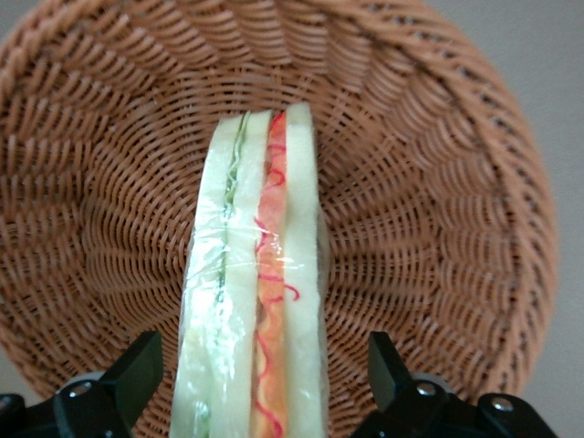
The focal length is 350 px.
which of the sandwich at 255,301 and the point at 475,161 does the camera see from farther away
=> point at 475,161
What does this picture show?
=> A sandwich in clear wrapping sits in a round brown wicker basket, with two black gripper fingers at the bottom edge.
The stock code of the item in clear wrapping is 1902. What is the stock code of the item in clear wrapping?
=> Its stock code is 1902.
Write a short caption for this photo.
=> A wrapped sandwich in a woven basket.
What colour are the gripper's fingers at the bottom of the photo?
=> Black
I want to know how far the basket at 437,182 is from the camera. (in millimetres)
=> 178
Which sits further from the lens, the point at 409,255 or the point at 542,203?
=> point at 409,255
